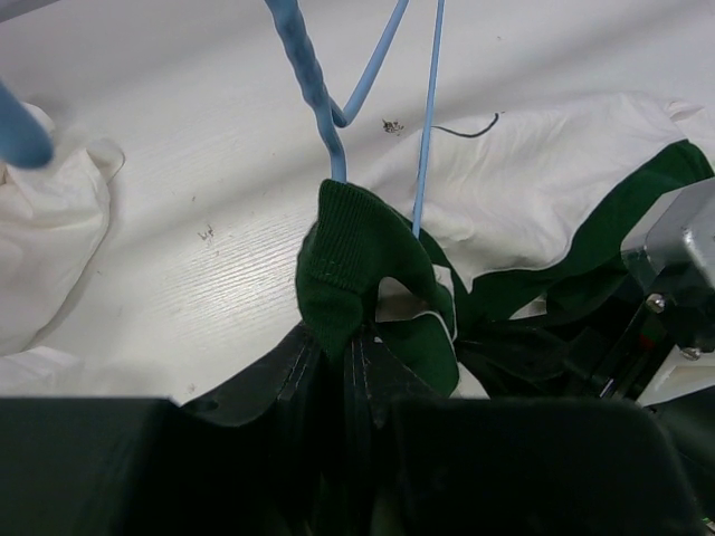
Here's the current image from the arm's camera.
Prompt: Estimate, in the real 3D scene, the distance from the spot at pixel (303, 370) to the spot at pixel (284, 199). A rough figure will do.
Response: around 326 mm

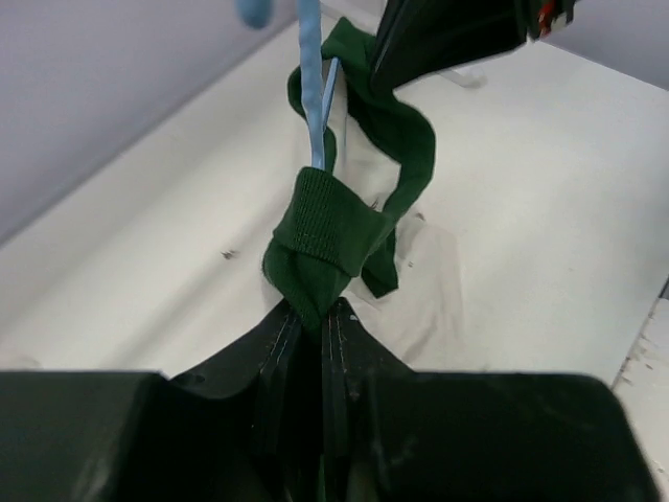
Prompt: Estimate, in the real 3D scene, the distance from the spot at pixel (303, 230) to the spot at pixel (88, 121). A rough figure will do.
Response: around 609 mm

